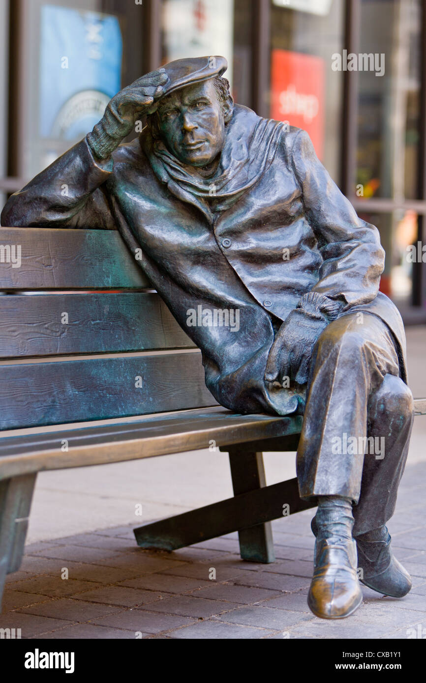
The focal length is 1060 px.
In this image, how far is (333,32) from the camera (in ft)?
39.3

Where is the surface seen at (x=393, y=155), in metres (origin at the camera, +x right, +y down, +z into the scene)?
(2.27, -2.34, 13.30)

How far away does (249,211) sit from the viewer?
3.51m

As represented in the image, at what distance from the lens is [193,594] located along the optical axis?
3480 mm

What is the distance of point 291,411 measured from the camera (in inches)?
130

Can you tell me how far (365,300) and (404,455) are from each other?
19.4 inches

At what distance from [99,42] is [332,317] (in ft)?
20.6

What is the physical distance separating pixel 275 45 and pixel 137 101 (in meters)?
8.39

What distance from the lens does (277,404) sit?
10.8ft

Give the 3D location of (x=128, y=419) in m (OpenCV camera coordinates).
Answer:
(-0.32, 0.30, 4.02)

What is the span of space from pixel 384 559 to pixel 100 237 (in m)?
1.40

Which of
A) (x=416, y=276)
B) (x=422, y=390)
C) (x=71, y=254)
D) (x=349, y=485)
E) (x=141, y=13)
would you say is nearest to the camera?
(x=349, y=485)

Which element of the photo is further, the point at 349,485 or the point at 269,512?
the point at 269,512

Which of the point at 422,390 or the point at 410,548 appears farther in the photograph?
the point at 422,390

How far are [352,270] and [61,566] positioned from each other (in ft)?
4.97

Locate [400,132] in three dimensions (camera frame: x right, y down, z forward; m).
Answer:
(2.37, -2.65, 13.41)

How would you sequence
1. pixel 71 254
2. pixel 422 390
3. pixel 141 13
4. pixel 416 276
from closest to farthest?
pixel 71 254, pixel 422 390, pixel 141 13, pixel 416 276

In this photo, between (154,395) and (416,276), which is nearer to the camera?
(154,395)

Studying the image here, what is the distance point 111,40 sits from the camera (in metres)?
8.97

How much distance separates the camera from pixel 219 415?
3359mm

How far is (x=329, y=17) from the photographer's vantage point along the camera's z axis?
11.9 m

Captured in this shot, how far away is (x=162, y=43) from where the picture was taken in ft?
31.5

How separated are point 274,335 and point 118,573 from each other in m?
1.04
